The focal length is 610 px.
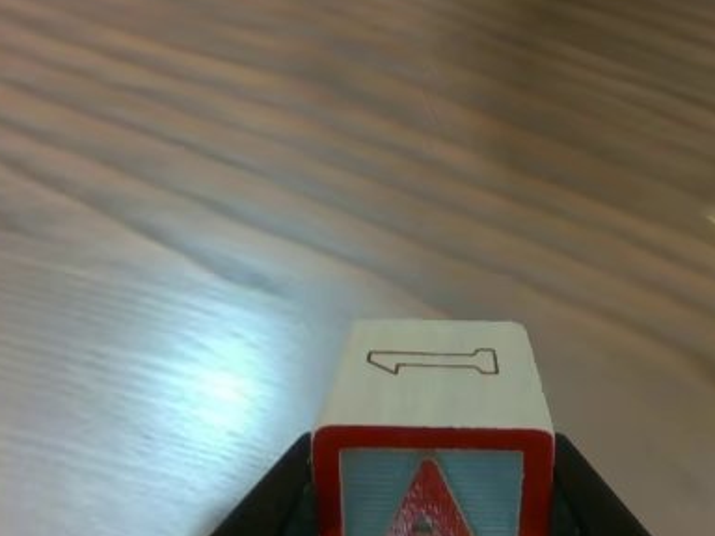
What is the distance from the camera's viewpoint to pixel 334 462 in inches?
3.00

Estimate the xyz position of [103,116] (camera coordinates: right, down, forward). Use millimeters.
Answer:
(-78, -47, 196)

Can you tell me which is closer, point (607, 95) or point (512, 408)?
point (512, 408)

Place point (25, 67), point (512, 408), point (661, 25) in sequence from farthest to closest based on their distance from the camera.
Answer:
point (25, 67), point (661, 25), point (512, 408)

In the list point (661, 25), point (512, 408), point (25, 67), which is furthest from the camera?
point (25, 67)

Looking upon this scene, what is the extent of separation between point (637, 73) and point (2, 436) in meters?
0.244

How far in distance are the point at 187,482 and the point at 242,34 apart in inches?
5.99

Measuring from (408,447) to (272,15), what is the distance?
15.1 centimetres

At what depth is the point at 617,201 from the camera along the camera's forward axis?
186 mm

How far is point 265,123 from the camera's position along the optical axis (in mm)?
191

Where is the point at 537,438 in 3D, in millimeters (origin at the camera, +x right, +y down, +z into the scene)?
(22, 21, 73)

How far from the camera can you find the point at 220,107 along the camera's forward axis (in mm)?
192

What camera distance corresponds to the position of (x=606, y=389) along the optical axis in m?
0.200

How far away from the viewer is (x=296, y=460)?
0.273ft

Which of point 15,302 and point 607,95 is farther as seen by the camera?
point 15,302

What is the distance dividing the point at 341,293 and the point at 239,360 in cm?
4.2

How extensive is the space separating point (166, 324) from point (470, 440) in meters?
0.156

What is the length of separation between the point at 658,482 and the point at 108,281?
0.200 m

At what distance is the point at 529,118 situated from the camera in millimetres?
183

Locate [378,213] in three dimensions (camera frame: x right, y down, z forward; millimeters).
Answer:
(7, -18, 194)

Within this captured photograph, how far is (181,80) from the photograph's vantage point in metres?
0.191

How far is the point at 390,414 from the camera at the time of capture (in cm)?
7.6
